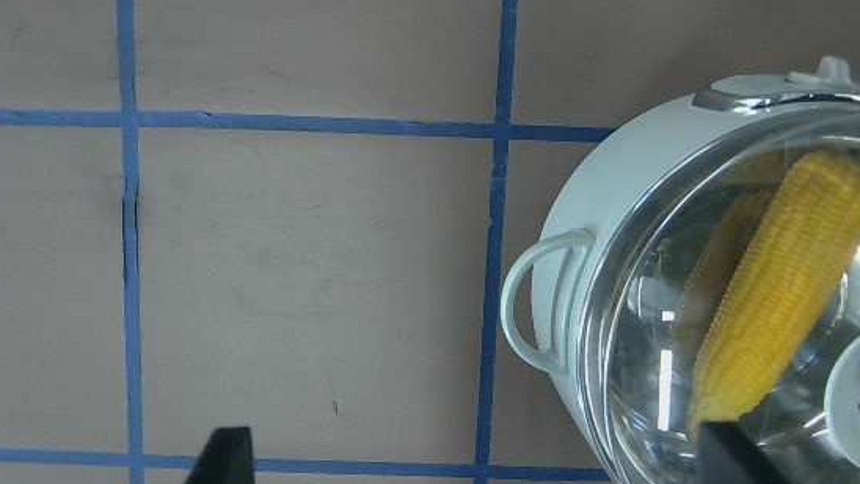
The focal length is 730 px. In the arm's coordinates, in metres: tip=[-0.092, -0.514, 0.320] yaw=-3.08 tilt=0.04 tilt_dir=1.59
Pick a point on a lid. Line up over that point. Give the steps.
Lid: at (675, 255)
Where the gripper would land: (432, 197)
Gap right in the image ≈ 0.149 m
Gap up in the image ≈ -0.033 m
Image right, in the arm's axes = (cos(yaw), sin(yaw)) = (cos(-3.08), sin(-3.08)) = (-0.998, -0.062)
Image up, in the arm's axes = (-sin(yaw), cos(yaw)) = (0.062, -0.998)
Move = gap right × image right + gap up × image up = 0.149 × (-0.998, -0.062) + (-0.033) × (0.062, -0.998) = (-0.151, 0.024) m
Goal = tip + move = (-0.092, -0.514) + (-0.151, 0.024) = (-0.243, -0.490) m
Length of the move = √((-0.151)² + 0.024²) = 0.153 m
Lined up before the move (within 0.02 m)? 0.153 ≥ 0.02, so no
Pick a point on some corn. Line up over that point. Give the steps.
Corn: at (827, 201)
Where the gripper would land: (432, 197)
Gap right in the image ≈ 0.208 m
Gap up in the image ≈ 0.010 m
Image right, in the arm's axes = (cos(yaw), sin(yaw)) = (cos(-3.08), sin(-3.08)) = (-0.998, -0.062)
Image up, in the arm's axes = (-sin(yaw), cos(yaw)) = (0.062, -0.998)
Move = gap right × image right + gap up × image up = 0.208 × (-0.998, -0.062) + 0.010 × (0.062, -0.998) = (-0.207, -0.023) m
Goal = tip + move = (-0.092, -0.514) + (-0.207, -0.023) = (-0.299, -0.537) m
Length of the move = √((-0.207)² + (-0.023)²) = 0.208 m
Lined up before the move (within 0.02 m)? 0.208 ≥ 0.02, so no
